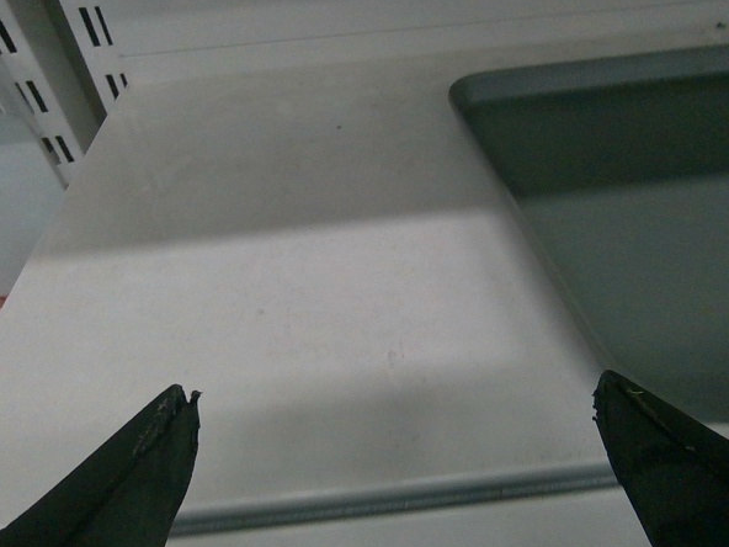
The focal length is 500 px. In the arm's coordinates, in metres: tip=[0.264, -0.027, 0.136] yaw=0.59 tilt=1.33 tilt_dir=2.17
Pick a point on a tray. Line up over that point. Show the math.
Tray: at (631, 223)
Spot straight below the gripper: (388, 537)
Error right in the image ≈ 0.131 m
Error up in the image ≈ 0.134 m
Image right, in the arm's axes = (cos(yaw), sin(yaw)) = (cos(0.59), sin(0.59)) = (0.831, 0.556)
Image up, in the arm's axes = (-sin(yaw), cos(yaw)) = (-0.556, 0.831)
Move = error right * image right + error up * image up = 0.131 * (0.831, 0.556) + 0.134 * (-0.556, 0.831) = (0.034, 0.184) m
Target = tip + move = (0.264, -0.027) + (0.034, 0.184) = (0.298, 0.157) m
Distance to move = sqrt(0.034^2 + 0.184^2) = 0.187 m
Lined up before moving (within 0.02 m)? 0.187 >= 0.02, so no
